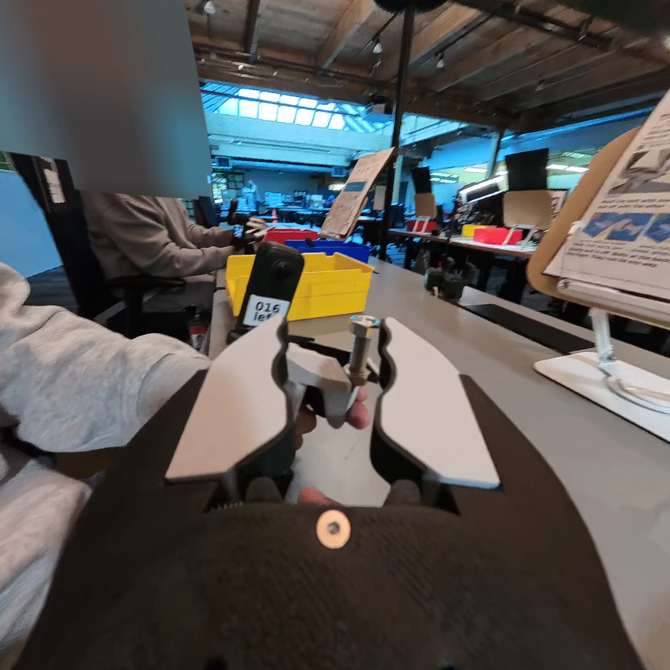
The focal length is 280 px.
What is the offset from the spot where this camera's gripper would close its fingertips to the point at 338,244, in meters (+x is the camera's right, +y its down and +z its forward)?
(0.016, -0.384, 1.067)

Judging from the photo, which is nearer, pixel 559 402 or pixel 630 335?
pixel 559 402

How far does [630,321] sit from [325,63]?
5938 millimetres

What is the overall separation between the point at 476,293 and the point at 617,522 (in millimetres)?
692

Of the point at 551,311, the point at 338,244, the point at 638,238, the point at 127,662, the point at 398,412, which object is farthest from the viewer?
the point at 551,311

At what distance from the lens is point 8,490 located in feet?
0.780

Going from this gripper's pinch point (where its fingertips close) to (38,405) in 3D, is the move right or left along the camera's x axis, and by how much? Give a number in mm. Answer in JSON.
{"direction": "left", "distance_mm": 272}

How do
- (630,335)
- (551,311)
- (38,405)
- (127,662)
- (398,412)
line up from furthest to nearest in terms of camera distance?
(551,311) > (630,335) > (38,405) > (398,412) > (127,662)

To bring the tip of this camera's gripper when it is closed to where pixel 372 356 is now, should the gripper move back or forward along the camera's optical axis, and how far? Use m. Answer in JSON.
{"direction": "forward", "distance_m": 0.319}

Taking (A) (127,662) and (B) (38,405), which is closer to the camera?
(A) (127,662)

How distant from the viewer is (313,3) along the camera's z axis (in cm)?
390.2

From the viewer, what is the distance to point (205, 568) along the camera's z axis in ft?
0.149

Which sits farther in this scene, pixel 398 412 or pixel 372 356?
pixel 372 356

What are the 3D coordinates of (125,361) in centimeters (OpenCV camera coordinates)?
(-19.8, 2.5, 26.6)

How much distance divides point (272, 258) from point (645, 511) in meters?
0.389

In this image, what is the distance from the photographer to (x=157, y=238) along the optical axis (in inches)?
35.19

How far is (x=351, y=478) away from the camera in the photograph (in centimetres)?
25.6

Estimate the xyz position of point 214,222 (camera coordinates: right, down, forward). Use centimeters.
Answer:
(-103.7, -96.8, 241.8)

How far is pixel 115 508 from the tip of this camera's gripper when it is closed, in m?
0.108

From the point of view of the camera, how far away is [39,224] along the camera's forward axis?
3496 mm

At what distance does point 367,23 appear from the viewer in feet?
13.810

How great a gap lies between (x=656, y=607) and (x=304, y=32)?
21.988 feet

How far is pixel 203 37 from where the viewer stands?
4633 millimetres

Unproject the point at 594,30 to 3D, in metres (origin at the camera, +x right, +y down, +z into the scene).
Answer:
(3.535, -4.149, 3.835)

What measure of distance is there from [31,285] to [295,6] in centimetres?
501.6

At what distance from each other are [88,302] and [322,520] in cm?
119.9

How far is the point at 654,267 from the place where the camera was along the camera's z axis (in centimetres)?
31.2
